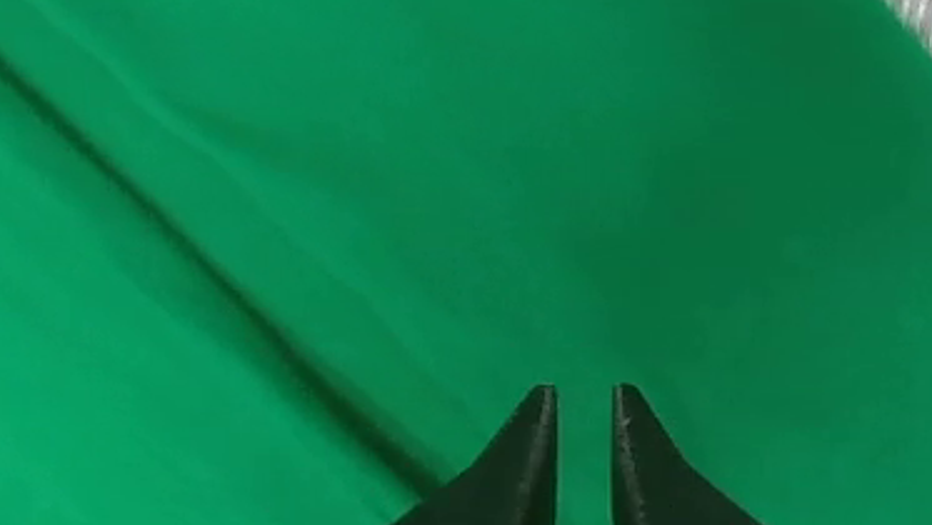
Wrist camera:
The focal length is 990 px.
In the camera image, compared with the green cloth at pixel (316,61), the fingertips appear lower.
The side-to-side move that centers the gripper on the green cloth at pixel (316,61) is 51 millimeters left.
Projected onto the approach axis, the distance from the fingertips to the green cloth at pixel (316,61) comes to 68 millimeters.
